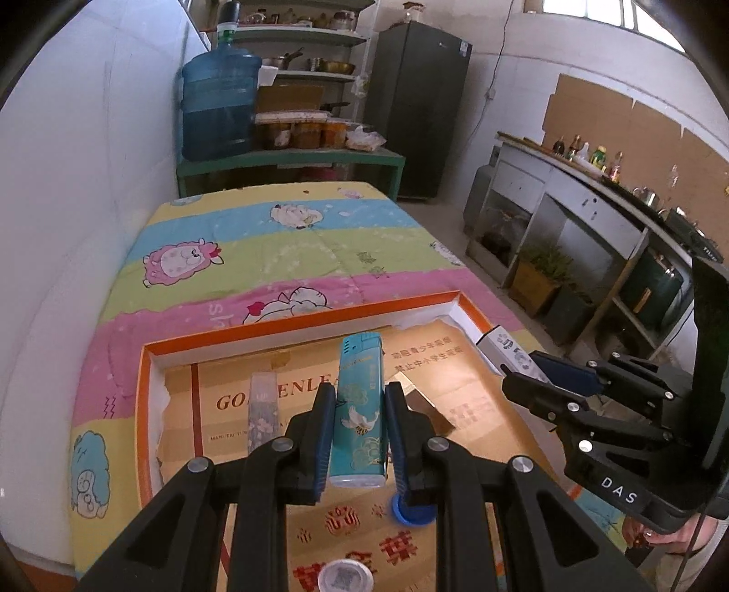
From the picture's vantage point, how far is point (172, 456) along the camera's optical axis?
13.9 cm

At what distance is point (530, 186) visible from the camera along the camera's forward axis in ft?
3.342

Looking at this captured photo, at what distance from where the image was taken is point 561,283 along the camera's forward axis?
1.015 m

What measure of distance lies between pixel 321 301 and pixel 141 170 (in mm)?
479

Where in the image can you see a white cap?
[346,576]

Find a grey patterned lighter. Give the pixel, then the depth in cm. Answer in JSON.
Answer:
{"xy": [263, 412], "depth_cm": 16.2}

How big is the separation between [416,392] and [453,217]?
2.085 m

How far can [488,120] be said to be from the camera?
5.054ft

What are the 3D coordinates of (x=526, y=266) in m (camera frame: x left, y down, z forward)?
(-0.786, -0.245, 1.142)

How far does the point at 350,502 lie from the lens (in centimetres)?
14.5

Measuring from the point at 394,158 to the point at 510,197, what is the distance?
0.662 m

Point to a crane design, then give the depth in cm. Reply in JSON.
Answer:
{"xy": [360, 422], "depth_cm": 11.1}

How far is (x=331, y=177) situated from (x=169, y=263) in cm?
137.6

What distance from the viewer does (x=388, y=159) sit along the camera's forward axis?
2.962 feet

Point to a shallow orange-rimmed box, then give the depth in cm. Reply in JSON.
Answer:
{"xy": [291, 328], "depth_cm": 22.1}

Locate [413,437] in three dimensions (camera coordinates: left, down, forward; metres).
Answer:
(-0.017, 0.038, 0.082)

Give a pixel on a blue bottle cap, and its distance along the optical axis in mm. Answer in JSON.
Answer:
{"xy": [412, 512], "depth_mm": 139}

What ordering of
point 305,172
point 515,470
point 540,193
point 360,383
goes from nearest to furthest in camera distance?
point 515,470, point 360,383, point 540,193, point 305,172

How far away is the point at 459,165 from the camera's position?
192.9cm

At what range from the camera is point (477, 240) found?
4.809 ft

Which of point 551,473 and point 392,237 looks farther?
point 392,237

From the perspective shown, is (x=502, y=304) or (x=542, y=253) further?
(x=542, y=253)

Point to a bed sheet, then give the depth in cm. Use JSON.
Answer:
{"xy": [273, 241], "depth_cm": 35.9}
